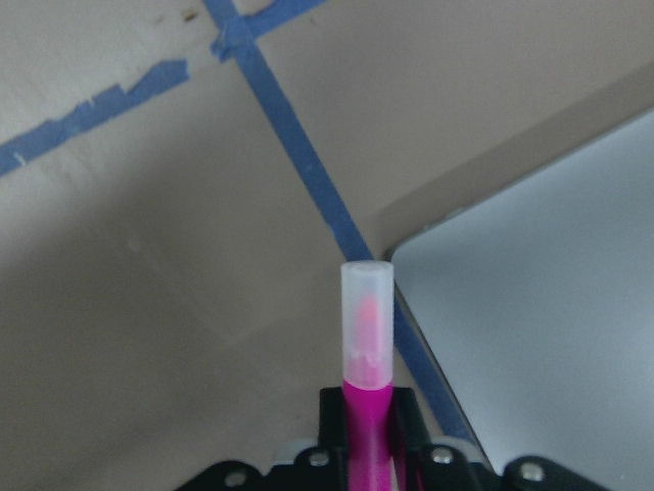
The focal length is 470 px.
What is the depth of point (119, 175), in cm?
18.3
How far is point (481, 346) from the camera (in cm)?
20.2
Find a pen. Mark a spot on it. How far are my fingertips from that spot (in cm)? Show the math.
Where the fingertips would meet: pixel (366, 417), depth ≈ 16.0 cm
Pen: pixel (366, 280), depth ≈ 14.0 cm
Ahead = object depth − fingertip depth = 14.0 − 16.0 = -2.0 cm
Right of the fingertips ≈ -0.2 cm
Down from the fingertips ≈ -4.8 cm
Total distance = √(ahead² + right² + down²) = √((-2.0)² + (-0.2)² + (-4.8)²) = 5.2 cm
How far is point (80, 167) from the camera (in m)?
0.181
